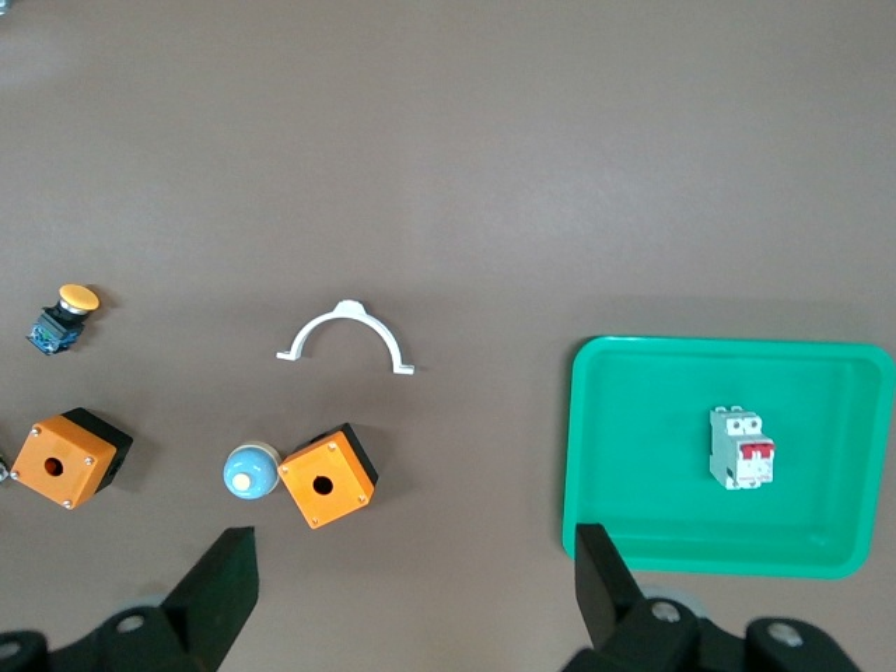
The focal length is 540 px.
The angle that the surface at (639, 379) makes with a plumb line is 90 degrees.
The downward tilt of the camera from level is 80 degrees.
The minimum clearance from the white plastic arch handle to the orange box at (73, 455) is 212 mm.
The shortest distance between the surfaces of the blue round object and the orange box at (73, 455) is 122 mm.
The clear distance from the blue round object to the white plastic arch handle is 108 mm.
